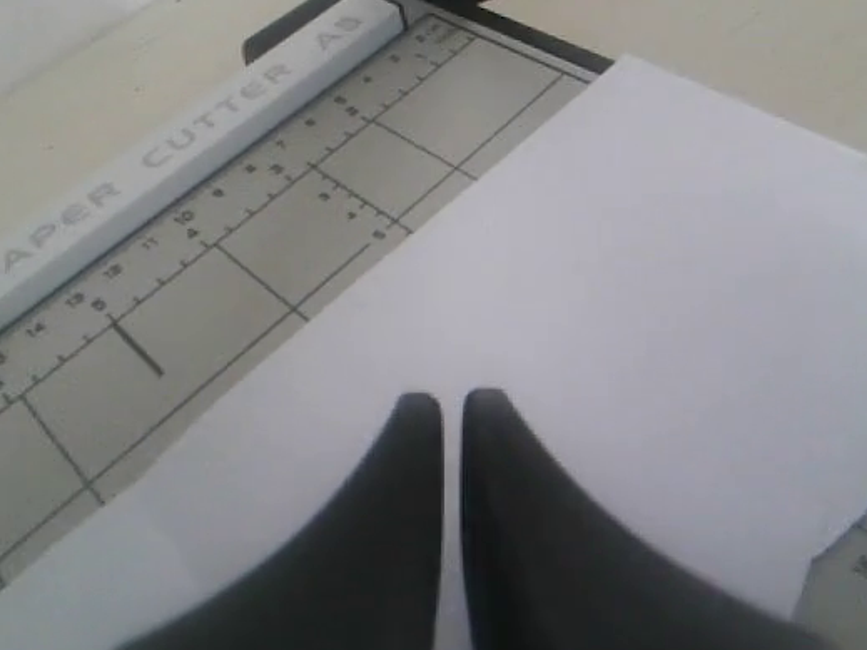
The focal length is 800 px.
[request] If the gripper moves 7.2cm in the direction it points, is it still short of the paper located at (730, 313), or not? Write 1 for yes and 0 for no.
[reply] 0
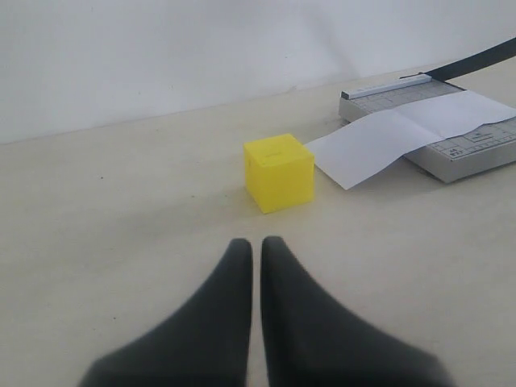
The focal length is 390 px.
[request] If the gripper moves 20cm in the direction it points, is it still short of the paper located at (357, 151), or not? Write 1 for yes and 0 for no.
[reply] 1
